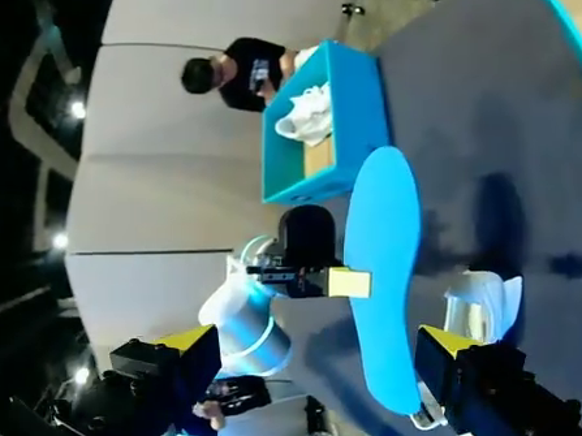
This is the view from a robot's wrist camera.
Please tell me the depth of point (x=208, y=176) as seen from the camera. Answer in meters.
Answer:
1.829
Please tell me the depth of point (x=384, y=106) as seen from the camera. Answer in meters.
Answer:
0.534
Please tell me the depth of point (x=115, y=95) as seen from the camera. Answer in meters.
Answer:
1.479
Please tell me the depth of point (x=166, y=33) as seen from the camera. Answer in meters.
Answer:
1.475
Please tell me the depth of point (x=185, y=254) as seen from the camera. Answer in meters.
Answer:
1.572
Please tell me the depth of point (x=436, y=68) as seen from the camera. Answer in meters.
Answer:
0.401
